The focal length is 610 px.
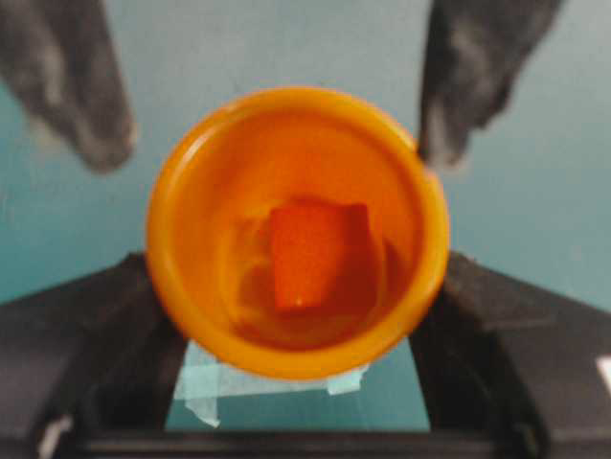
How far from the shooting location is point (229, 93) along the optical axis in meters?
0.254

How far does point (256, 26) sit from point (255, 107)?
154mm

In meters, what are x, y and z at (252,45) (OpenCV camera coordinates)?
(-0.023, -0.078, 0.259)

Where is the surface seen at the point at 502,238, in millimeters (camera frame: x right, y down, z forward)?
(74, 3, 231)

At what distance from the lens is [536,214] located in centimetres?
23.2

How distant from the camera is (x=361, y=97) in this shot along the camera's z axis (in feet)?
0.818

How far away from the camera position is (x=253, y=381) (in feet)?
0.745

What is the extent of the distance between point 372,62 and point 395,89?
15 mm

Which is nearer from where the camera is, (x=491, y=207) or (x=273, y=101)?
(x=273, y=101)

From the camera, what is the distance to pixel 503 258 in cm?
22.9

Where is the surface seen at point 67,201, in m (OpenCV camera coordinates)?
(-0.097, -0.011, 0.247)

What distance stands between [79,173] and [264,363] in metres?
0.173

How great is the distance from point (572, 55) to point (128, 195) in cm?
18.8

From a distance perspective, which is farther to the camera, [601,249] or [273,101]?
[601,249]

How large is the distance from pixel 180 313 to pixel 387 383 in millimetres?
131

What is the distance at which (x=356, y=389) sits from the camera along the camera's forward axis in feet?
0.733

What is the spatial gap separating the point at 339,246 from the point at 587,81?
0.165m

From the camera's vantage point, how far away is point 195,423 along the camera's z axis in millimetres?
224

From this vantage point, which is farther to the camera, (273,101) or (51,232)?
(51,232)

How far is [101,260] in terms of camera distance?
24.0cm

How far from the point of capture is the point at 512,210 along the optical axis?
9.18 inches
